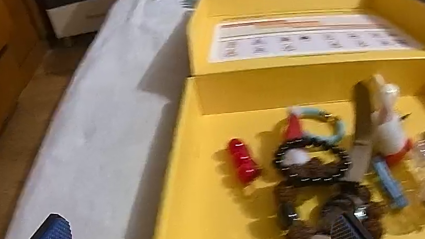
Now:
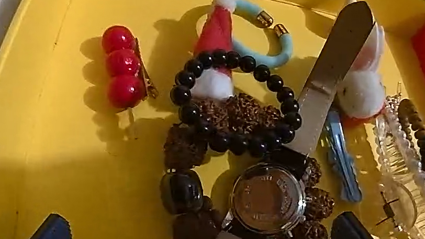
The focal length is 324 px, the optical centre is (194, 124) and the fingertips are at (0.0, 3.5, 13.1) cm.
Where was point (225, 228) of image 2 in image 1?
[317, 235]
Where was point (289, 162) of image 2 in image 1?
[350, 190]
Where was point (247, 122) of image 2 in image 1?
[318, 171]
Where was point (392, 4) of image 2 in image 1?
[414, 73]
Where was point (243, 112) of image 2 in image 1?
[316, 167]
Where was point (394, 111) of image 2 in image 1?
[419, 143]
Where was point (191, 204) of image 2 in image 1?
[294, 224]
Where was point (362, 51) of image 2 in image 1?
[380, 111]
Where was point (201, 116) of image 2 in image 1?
[290, 174]
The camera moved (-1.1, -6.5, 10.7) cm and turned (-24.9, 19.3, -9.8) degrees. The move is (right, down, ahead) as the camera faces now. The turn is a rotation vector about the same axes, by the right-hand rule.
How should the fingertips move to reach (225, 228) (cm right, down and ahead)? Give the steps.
Same point in image 1: (317, 235)
Lens distortion: too large to triangulate
Depth ≈ 14.9 cm
Right of the camera ≈ 1.5 cm
Down from the camera ≈ 5.0 cm
Offset = (right, down, depth) - fingertips = (1.5, 5.0, 14.9) - (0.0, 3.5, 13.1) = (1.5, 1.5, 1.8) cm
Is that point where the fingertips would close? no
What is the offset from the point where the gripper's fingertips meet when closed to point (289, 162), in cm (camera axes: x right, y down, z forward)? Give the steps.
Same point in image 1: (350, 190)
Lens distortion: too large to triangulate
Depth ≈ 15.8 cm
Right of the camera ≈ 4.8 cm
Down from the camera ≈ 1.9 cm
Offset = (right, down, depth) - fingertips = (4.8, 1.9, 15.8) - (0.0, 3.5, 13.1) = (4.8, -1.6, 2.7) cm
Is that point where the fingertips would close? no
